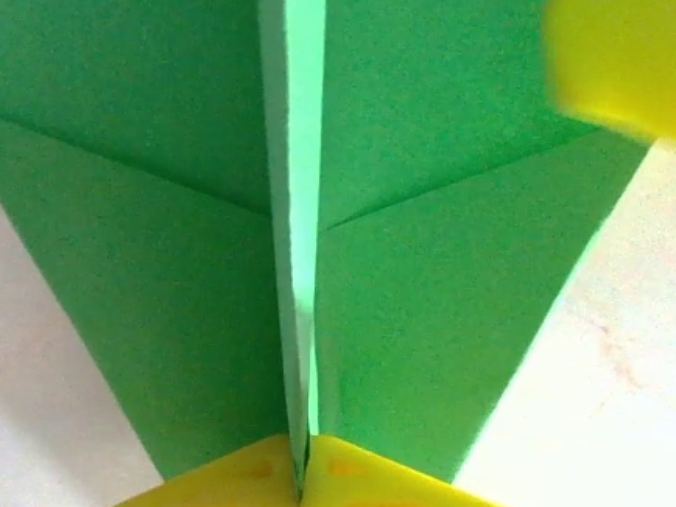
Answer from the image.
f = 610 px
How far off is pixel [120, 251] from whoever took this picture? Somewhere near 9.3 centimeters.
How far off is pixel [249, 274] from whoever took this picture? Somewhere near 9.4 centimeters.
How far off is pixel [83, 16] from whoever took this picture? Somewhere near 8.6 centimeters.
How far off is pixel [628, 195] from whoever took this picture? Somewhere near 10.9 centimeters.
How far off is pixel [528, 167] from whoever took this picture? Somewhere near 10.4 centimeters.
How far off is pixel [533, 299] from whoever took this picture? Somewhere near 10.9 centimeters.
